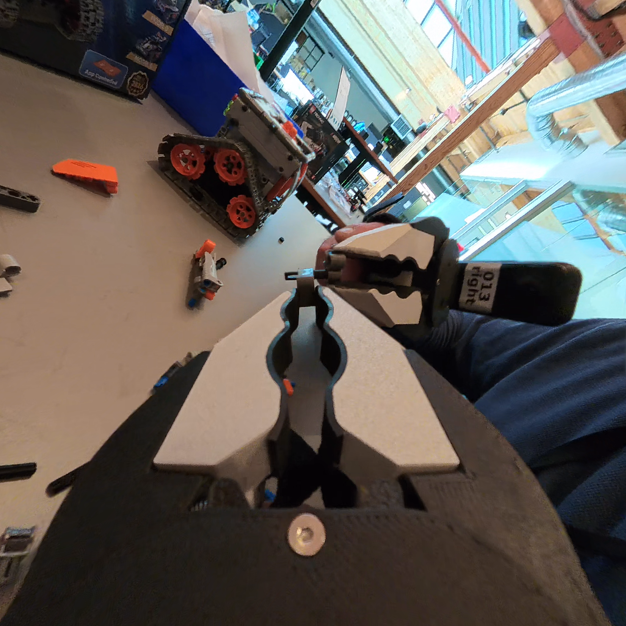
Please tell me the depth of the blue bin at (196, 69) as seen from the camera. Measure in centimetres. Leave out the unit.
44.3
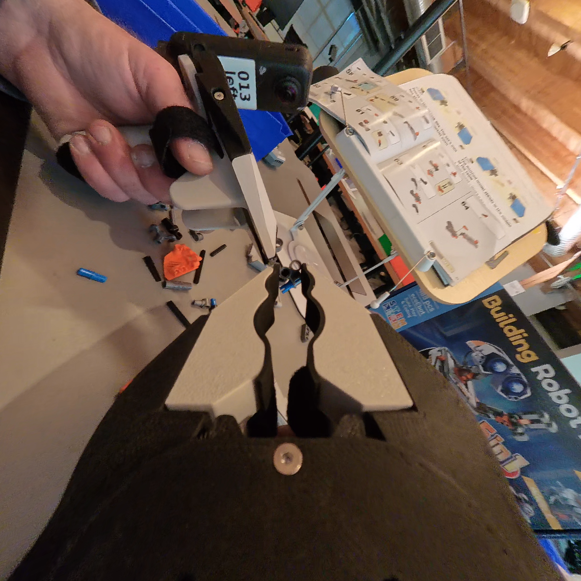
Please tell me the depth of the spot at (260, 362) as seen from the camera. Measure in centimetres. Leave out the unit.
7.4
